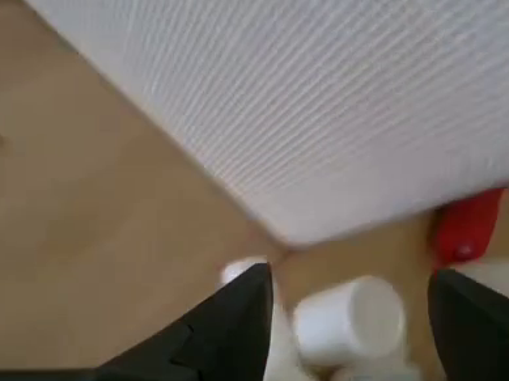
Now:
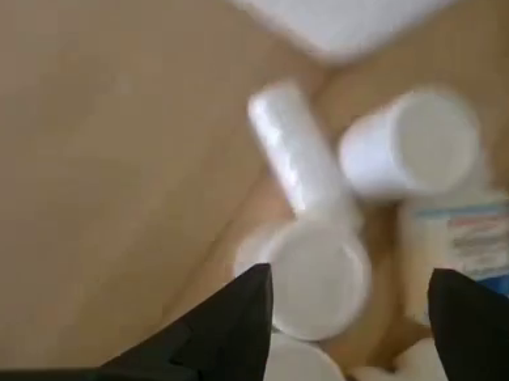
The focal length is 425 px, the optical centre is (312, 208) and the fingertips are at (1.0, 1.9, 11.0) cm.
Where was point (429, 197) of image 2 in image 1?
[367, 361]
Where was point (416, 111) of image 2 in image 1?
[367, 292]
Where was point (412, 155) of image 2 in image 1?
[363, 325]
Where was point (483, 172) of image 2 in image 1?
[404, 347]
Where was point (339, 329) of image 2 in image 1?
out of view
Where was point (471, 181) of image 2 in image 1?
[398, 352]
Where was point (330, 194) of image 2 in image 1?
[284, 355]
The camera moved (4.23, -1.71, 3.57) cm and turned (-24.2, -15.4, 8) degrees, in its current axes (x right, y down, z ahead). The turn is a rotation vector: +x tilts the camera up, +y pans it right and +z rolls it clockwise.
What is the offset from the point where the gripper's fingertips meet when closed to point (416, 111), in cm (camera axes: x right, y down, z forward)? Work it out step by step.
In image 1: (367, 292)
Lens distortion: small
Without the rotation = (367, 292) rotated by (24.2, 15.4, -8) degrees = (492, 90)
Shift in x = 492 − 416 = 76 px
Pixels from centre = 492 − 312 = 180 px
Depth = (focal length × move right − pixels from centre × move ahead) ÷ shift = (425 × 4.23 − 180 × 3.57) ÷ 76 = (1797.75 − 642.6) ÷ 76 = 1155.15 ÷ 76 = 15.2 cm
Right of the camera = (x − centre x) × depth ÷ focal length = (416 − 312) × 15.2 ÷ 425 = 3.7 cm
Down from the camera = (y − centre y) × depth ÷ focal length = (111 − 208) × 15.2 ÷ 425 = -3.5 cm
Offset = (right, down, depth) − fingertips = (3.7, -3.5, 15.2) − (1.0, 1.9, 11.0) = (2.7, -5.4, 4.2) cm
Would the fingertips close on that exact spot? no
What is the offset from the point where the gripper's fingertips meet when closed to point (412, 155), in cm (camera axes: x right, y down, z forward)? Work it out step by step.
In image 1: (363, 325)
Lens distortion: small
Without the rotation = (363, 325) rotated by (24.2, 15.4, -8) degrees = (489, 126)
Shift in x = 489 − 412 = 77 px
Pixels from centre = 489 − 312 = 177 px
Depth = (focal length × move right − pixels from centre × move ahead) ÷ shift = (425 × 4.23 − 177 × 3.57) ÷ 77 = (1797.75 − 631.89) ÷ 77 = 1165.86 ÷ 77 = 15.1 cm
Right of the camera = (x − centre x) × depth ÷ focal length = (412 − 312) × 15.1 ÷ 425 = 3.6 cm
Down from the camera = (y − centre y) × depth ÷ focal length = (155 − 208) × 15.1 ÷ 425 = -1.9 cm
Offset = (right, down, depth) − fingertips = (3.6, -1.9, 15.1) − (1.0, 1.9, 11.0) = (2.6, -3.8, 4.1) cm
Would the fingertips close on that exact spot? no
